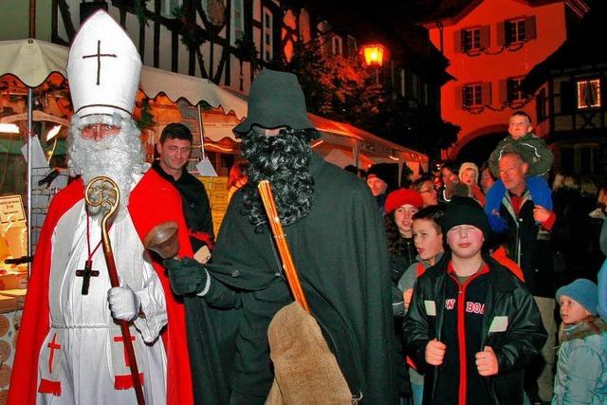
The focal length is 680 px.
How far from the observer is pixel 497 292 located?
3969 mm

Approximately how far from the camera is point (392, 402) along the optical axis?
3062mm

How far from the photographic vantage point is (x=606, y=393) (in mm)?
4508

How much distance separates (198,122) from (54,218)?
487 centimetres

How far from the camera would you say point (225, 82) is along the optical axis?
1487 cm

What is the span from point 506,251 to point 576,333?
99 cm

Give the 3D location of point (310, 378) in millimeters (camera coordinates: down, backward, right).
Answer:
(701, -2691, 28)

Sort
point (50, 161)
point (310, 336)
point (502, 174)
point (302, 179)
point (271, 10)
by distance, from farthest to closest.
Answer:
point (271, 10) → point (50, 161) → point (502, 174) → point (302, 179) → point (310, 336)

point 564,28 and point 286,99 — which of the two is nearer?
point 286,99

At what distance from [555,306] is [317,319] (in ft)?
13.5

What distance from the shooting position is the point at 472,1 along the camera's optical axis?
153ft

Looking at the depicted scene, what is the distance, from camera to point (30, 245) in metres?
5.79

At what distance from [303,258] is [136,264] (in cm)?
94

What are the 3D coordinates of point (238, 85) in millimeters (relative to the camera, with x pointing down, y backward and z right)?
(-2651, -15383, -1476)

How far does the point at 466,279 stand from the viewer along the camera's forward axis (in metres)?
4.14

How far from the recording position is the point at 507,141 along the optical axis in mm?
6211

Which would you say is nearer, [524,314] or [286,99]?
[286,99]

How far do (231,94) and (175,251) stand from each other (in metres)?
5.81

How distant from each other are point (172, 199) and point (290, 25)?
49.5ft

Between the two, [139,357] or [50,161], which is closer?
[139,357]

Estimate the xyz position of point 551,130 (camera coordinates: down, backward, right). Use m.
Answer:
(-4.01, -37.69, 13.81)

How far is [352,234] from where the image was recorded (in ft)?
10.2

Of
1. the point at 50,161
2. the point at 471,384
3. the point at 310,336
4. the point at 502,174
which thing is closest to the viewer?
the point at 310,336
